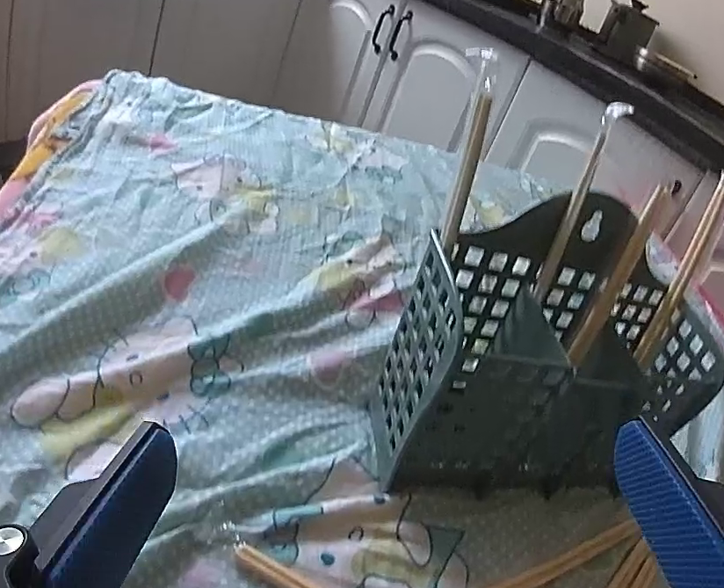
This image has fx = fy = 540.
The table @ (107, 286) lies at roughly 12.0 inches from the camera.
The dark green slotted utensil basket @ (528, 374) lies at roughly 9.0 inches from the camera.
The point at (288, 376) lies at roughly 12.3 inches from the camera.
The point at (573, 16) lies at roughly 44.7 inches from the camera.
